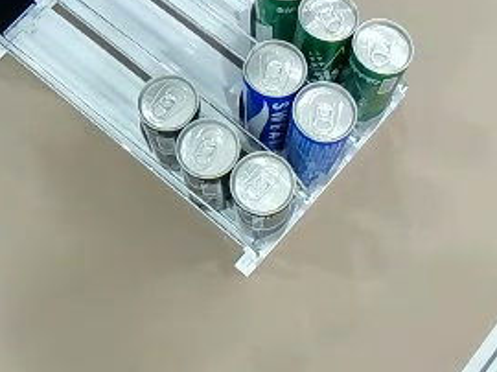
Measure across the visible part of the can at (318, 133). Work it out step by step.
Physical span ~ 4.4 cm
Opposite edges: (294, 124), (345, 144)
Span in the image = sqrt((345 - 294)**2 + (144 - 124)**2) = 55 px
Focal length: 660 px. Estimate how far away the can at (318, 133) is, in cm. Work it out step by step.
Depth = focal length * physical span / span in the image = 660 * 4.4 / 55 = 52.8 cm
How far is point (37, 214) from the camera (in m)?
0.660
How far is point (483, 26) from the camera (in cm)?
65.5
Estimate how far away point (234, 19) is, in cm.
67.5
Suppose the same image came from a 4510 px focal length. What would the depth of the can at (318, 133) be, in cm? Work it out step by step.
Depth = focal length * physical span / span in the image = 4510 * 4.4 / 55 = 360.8 cm
